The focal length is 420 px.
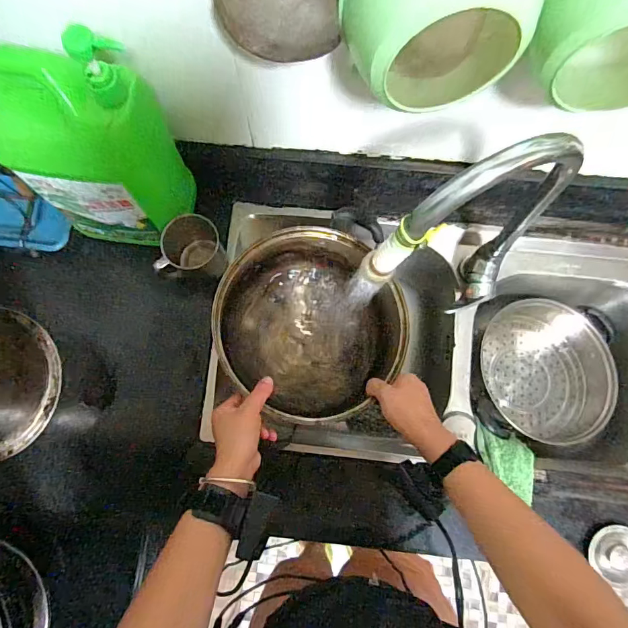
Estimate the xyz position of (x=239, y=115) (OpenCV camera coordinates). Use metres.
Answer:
(-0.108, -0.279, 0.649)

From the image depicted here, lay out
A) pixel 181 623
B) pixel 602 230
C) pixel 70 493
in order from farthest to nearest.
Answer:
pixel 602 230
pixel 70 493
pixel 181 623

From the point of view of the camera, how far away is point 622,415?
0.717m

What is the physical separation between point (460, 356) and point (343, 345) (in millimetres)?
195

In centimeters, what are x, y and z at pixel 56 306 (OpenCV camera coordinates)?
(-40.4, -0.7, 66.2)

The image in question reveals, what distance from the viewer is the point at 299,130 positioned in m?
0.659

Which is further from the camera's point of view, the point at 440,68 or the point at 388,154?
the point at 388,154

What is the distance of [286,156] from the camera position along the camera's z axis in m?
0.691

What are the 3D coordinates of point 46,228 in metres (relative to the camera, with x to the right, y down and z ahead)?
(-0.421, -0.129, 0.681)

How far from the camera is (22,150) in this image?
19.51 inches

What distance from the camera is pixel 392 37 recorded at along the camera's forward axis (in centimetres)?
38.1

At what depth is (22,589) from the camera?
522 millimetres

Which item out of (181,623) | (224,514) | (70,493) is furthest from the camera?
(70,493)

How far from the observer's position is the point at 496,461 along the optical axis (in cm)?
60.0

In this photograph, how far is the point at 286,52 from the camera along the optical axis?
1.467ft

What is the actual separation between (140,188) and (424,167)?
1.328 ft

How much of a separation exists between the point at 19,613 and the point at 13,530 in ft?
0.356

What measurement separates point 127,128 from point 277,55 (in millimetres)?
185

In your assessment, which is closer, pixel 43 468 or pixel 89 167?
pixel 89 167

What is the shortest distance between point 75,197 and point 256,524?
47.0 cm

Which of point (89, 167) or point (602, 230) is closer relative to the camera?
point (89, 167)

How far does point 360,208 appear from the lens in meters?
0.721

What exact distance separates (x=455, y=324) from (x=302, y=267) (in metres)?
0.266
